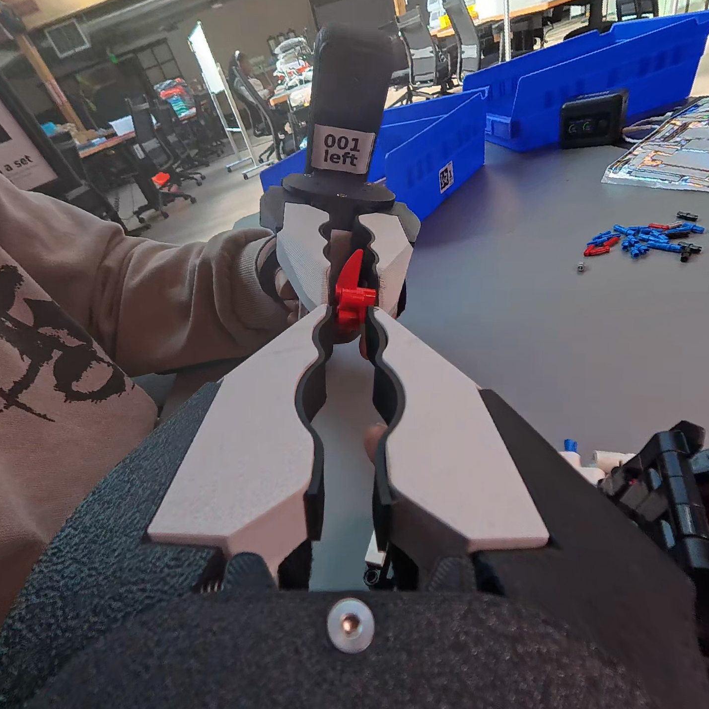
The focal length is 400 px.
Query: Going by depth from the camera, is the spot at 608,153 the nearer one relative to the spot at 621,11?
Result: yep
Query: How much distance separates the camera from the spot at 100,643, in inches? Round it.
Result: 2 inches
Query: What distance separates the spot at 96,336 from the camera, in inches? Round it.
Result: 15 inches
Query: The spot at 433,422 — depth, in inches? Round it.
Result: 3 inches
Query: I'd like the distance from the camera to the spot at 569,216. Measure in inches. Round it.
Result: 16 inches
